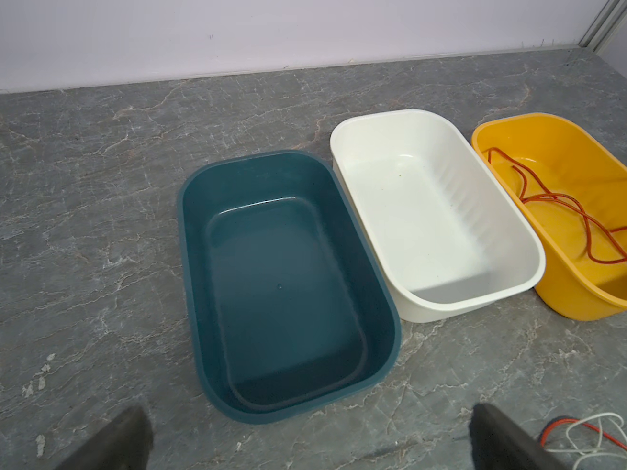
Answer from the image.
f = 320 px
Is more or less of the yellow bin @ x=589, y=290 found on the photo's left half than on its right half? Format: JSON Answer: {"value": "less"}
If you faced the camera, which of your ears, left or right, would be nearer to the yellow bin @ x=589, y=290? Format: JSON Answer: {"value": "left"}
